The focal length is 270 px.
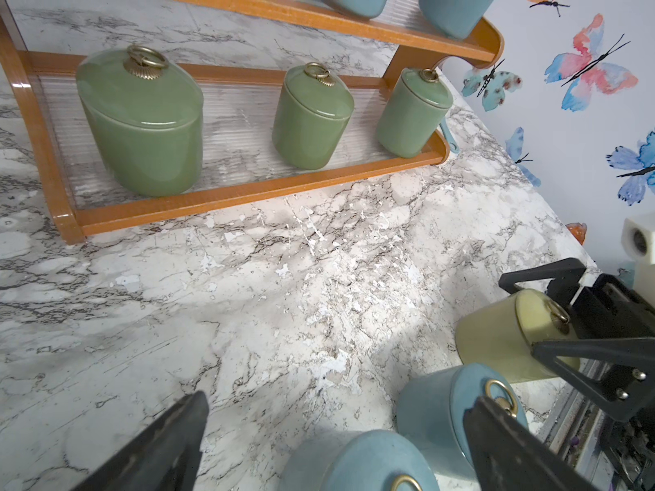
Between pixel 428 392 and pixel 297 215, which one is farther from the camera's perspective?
pixel 297 215

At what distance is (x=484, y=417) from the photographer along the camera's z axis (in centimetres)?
8.2

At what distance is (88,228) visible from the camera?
8.01 inches

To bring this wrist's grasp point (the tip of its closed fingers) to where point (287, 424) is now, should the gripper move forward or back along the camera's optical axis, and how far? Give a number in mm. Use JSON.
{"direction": "forward", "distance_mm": 119}

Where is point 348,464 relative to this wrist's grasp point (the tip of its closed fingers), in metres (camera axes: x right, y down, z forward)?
(0.008, 0.053, 0.044)

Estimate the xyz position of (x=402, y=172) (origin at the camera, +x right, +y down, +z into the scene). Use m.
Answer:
(0.119, -0.106, 0.433)

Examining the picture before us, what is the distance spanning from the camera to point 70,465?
162 mm

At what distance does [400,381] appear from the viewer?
0.266 metres

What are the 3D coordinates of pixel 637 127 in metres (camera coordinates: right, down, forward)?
(0.595, -0.213, 0.518)

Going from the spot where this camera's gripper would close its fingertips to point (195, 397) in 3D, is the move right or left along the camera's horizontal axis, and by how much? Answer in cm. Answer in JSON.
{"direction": "left", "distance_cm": 4.5}

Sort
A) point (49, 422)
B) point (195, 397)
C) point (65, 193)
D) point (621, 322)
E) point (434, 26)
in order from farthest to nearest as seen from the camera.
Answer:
point (434, 26)
point (621, 322)
point (65, 193)
point (49, 422)
point (195, 397)

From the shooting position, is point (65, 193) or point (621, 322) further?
point (621, 322)

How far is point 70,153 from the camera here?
240 millimetres

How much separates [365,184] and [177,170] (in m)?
0.238

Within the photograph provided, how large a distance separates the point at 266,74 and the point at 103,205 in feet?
0.865

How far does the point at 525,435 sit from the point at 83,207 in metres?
0.300

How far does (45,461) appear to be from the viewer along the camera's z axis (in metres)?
0.160

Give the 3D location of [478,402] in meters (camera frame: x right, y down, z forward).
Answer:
(0.049, 0.047, 0.086)

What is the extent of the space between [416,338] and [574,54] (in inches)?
27.01

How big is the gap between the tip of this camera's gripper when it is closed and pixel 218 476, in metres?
0.150

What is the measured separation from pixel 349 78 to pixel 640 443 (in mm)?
630

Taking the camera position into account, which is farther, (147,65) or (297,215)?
(297,215)

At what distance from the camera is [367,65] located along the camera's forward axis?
0.560 m

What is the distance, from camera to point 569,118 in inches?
23.26

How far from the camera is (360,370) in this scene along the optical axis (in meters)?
0.255

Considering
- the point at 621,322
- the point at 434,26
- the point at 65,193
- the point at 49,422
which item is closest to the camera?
the point at 49,422

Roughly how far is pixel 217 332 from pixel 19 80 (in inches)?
8.31
